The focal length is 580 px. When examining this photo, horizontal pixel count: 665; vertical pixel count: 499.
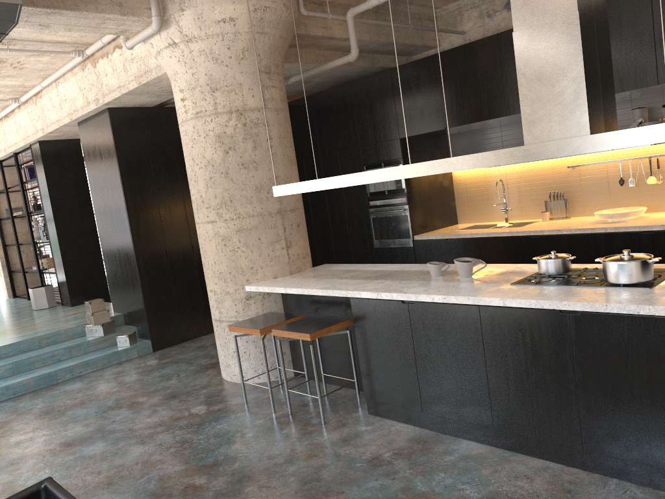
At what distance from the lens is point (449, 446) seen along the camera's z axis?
3.63 m

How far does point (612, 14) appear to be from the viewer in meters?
5.12

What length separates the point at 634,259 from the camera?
3126 millimetres

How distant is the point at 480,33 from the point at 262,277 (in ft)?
14.1

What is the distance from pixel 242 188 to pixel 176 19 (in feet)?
5.01

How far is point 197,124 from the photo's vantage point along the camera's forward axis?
522cm

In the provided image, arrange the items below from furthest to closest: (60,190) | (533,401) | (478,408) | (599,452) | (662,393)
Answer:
(60,190)
(478,408)
(533,401)
(599,452)
(662,393)

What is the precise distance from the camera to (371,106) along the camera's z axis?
733cm

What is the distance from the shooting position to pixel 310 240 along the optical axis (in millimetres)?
8649

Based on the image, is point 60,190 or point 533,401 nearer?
point 533,401

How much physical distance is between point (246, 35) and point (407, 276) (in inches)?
100

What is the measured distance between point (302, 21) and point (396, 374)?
386cm

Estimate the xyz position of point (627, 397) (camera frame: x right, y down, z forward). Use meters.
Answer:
(1.48, 0.74, 2.88)

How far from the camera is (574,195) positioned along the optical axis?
263 inches

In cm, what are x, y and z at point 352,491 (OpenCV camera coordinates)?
(11, 138, 327)

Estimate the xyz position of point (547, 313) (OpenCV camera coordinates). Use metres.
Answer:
(1.16, 0.35, 3.11)

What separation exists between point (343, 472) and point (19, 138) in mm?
7997

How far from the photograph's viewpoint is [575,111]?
3.10m

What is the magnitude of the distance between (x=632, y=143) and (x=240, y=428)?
3.28 m

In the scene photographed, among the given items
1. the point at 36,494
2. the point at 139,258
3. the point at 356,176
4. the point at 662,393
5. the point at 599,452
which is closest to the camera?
the point at 36,494

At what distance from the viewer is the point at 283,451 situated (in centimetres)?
390

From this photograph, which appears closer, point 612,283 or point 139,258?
point 612,283

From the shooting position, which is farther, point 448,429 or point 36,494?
point 448,429
